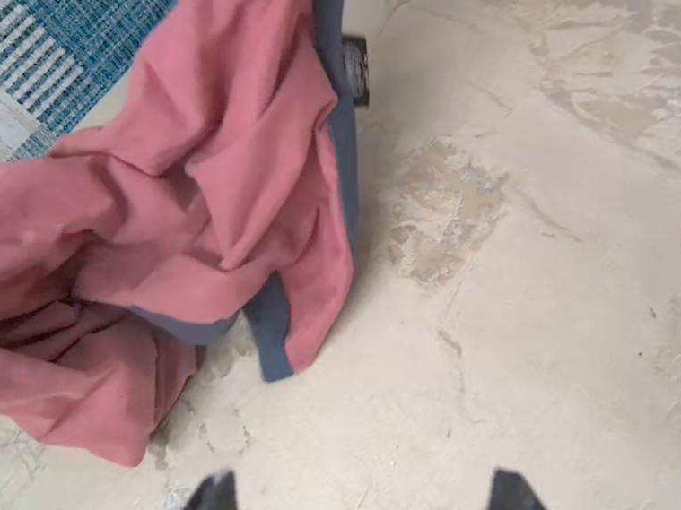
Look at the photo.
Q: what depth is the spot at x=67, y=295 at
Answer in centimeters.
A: Approximately 31.0 cm
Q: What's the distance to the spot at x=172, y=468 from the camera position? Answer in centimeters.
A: Approximately 35.2 cm
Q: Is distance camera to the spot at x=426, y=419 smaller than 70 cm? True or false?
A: True
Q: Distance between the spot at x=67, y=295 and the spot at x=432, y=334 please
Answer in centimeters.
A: Approximately 18.3 cm
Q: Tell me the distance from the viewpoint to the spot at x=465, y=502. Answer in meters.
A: Approximately 0.275 m
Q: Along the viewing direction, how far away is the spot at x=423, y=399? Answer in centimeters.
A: Approximately 30.4 cm
